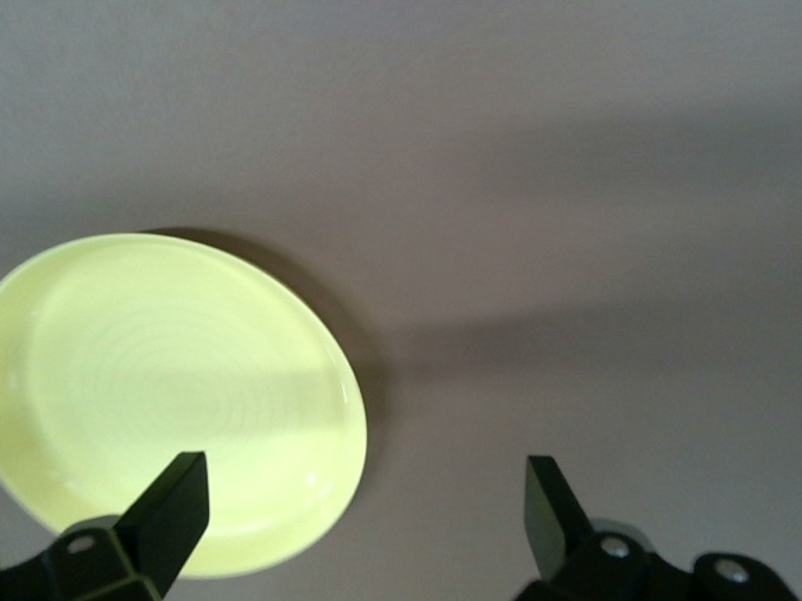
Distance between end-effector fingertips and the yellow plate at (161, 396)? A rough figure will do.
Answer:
6in.
